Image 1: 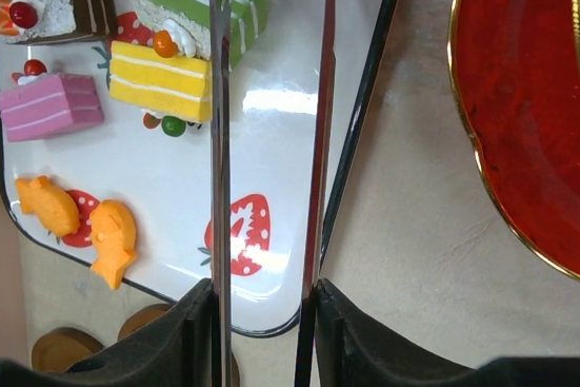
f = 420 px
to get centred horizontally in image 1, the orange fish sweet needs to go right.
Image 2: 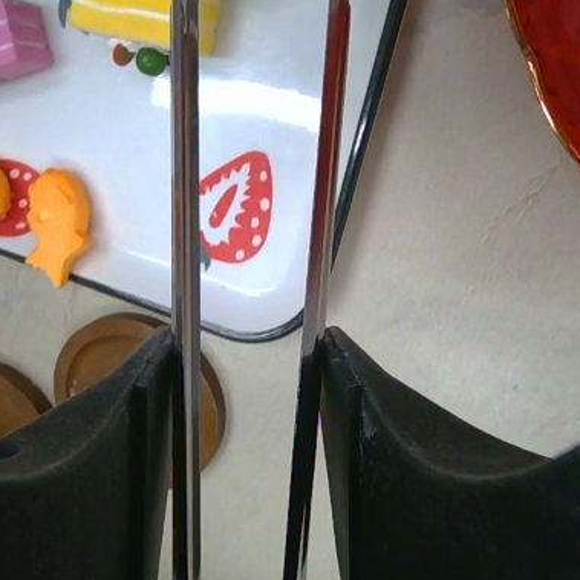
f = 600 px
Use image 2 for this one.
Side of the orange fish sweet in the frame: left.
